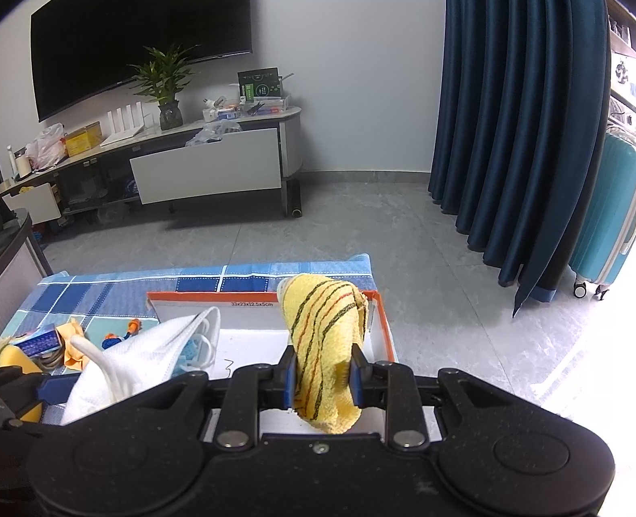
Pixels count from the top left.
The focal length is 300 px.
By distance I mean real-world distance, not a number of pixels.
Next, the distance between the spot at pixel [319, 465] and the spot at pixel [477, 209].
Roughly 114.8 centimetres.
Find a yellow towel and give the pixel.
[327, 344]
